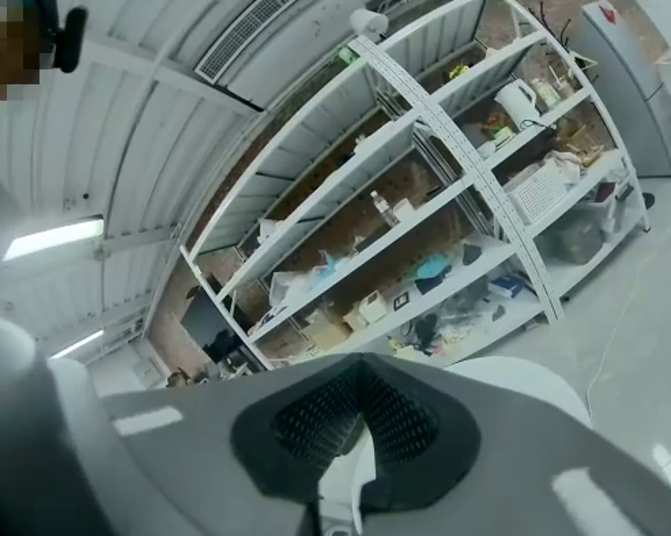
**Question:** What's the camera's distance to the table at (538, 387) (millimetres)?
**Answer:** The depth is 244 mm.

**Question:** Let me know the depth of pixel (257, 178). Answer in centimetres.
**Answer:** It's about 127.6 cm away.

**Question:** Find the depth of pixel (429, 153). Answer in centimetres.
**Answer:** That's 124.2 cm.

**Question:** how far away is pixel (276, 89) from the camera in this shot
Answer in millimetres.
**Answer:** 1341 mm.

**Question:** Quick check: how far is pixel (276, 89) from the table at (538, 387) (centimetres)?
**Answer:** I get 219.5 cm.

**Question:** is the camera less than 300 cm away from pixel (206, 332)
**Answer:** yes

